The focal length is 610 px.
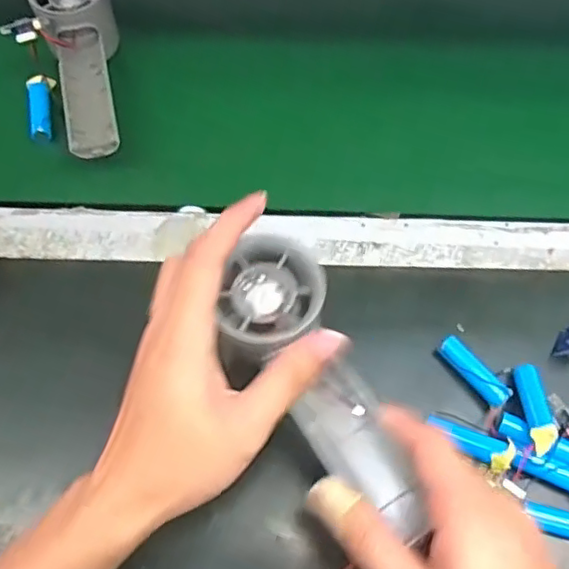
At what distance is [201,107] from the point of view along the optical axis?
2.154 feet

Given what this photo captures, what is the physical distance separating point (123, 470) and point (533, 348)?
27.2 cm

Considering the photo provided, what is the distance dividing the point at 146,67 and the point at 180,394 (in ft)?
1.60

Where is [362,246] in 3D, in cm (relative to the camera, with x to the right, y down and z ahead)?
(5.4, -2.6, 42.2)

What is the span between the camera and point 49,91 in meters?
0.46

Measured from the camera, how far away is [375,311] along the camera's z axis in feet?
1.34

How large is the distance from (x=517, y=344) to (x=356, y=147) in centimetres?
37.5

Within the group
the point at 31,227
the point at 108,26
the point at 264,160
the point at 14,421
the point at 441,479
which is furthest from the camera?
the point at 264,160

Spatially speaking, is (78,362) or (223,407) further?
(78,362)

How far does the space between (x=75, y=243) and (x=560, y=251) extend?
0.33 meters

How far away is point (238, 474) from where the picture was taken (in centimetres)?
27.0

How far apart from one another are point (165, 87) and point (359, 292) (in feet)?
1.20

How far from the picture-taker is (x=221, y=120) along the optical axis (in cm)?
66.0

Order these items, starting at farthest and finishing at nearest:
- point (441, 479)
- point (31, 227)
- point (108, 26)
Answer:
point (108, 26)
point (31, 227)
point (441, 479)

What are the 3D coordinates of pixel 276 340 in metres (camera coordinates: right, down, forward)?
(-0.004, 0.026, 0.280)

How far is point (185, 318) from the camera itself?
269 mm

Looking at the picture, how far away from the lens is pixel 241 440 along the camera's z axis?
0.870 feet

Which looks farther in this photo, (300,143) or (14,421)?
(300,143)

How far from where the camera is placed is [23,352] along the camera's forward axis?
0.38m

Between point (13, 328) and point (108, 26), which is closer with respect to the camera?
point (13, 328)

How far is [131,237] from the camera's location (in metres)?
0.42

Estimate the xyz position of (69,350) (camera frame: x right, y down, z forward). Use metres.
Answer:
(-0.138, 0.043, 0.388)

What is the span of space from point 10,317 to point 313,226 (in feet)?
0.68
